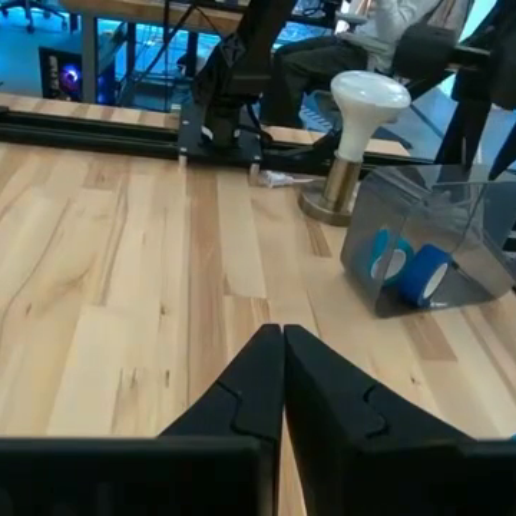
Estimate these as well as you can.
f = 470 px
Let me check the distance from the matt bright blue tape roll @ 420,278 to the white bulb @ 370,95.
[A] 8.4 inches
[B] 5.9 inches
A
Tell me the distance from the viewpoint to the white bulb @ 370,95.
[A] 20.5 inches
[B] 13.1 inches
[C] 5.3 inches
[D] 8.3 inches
A
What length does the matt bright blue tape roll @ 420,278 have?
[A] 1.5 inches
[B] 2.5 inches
B
